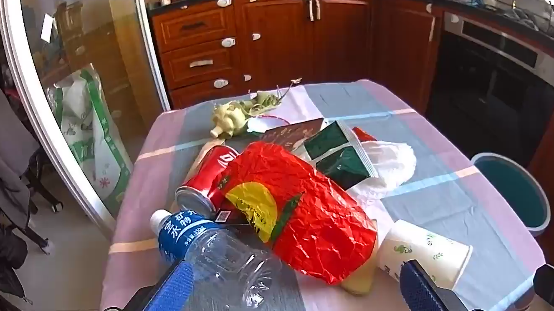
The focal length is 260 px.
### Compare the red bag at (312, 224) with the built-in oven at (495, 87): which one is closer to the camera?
The red bag

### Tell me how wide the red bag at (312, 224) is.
About 8 cm

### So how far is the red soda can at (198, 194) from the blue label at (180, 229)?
About 6 cm

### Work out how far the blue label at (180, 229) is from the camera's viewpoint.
About 22 cm

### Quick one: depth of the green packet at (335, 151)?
About 26 cm

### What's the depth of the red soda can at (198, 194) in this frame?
About 27 cm

